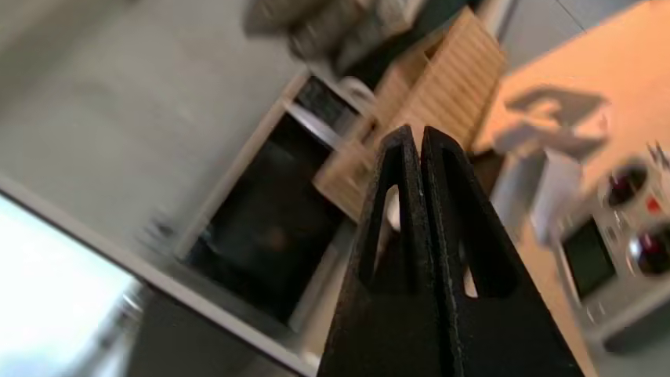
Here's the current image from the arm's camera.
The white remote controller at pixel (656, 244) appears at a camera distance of 40.8 cm.
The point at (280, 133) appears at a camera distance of 108.6 cm.
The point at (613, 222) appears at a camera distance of 46.2 cm.
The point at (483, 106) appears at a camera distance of 94.4 cm.
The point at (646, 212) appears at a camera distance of 43.3 cm.
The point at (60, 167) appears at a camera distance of 126.4 cm.
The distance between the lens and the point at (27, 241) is 62.4 cm.
